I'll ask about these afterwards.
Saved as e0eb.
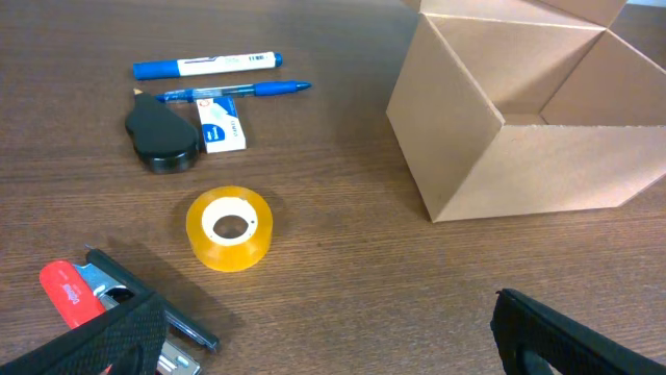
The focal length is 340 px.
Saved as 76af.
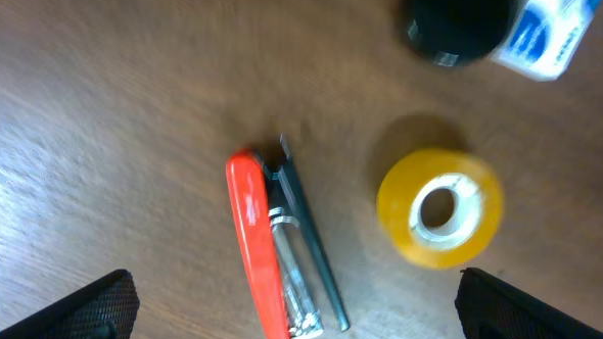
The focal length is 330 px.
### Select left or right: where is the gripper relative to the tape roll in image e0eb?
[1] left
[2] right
[2] right

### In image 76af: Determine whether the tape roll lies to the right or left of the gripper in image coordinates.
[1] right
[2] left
[1] right

